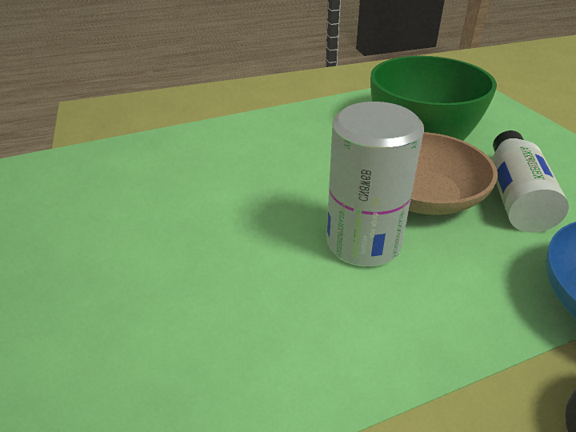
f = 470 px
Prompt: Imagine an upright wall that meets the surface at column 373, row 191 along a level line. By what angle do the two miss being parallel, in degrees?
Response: 0°

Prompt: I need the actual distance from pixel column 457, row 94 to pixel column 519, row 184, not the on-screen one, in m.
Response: 0.215 m

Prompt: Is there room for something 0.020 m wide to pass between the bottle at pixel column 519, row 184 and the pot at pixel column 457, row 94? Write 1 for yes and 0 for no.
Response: 1

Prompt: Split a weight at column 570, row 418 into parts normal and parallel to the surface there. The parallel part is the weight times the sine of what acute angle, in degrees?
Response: 90°

